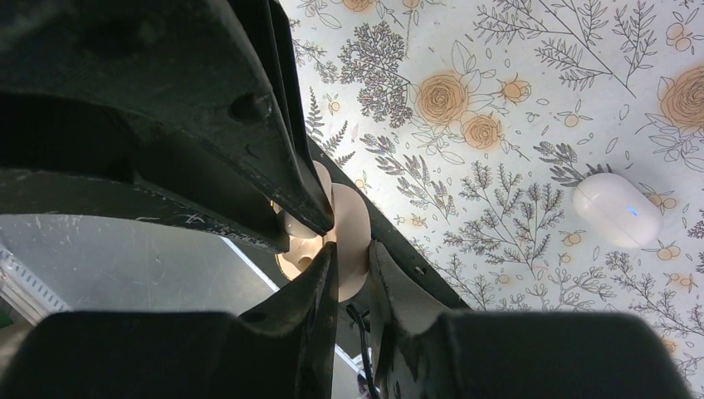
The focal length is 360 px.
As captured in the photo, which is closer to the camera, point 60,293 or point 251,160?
point 251,160

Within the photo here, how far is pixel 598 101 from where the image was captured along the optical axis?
0.850 feet

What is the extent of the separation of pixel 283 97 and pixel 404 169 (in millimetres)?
225

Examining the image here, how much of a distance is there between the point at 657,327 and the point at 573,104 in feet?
0.692

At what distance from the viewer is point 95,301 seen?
53.3 cm

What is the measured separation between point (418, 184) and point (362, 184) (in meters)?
0.053

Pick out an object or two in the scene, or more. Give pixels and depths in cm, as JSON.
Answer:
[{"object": "open case", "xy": [352, 217], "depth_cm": 13.5}]

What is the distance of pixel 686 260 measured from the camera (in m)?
0.282

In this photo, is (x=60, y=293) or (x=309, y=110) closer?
(x=309, y=110)

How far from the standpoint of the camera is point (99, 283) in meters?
0.514

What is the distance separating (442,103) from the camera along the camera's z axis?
11.44 inches

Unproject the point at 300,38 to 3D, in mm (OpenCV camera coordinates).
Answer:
(-47, -140, 303)

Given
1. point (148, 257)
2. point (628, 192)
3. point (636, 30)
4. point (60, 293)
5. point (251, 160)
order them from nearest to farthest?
1. point (251, 160)
2. point (636, 30)
3. point (628, 192)
4. point (148, 257)
5. point (60, 293)

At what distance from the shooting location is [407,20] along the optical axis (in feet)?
0.903

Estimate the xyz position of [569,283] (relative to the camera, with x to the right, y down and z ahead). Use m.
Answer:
(0.191, 0.071, 0.316)

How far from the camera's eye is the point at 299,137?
128 millimetres

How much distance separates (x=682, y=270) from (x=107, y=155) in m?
0.384

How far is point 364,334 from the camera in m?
0.392
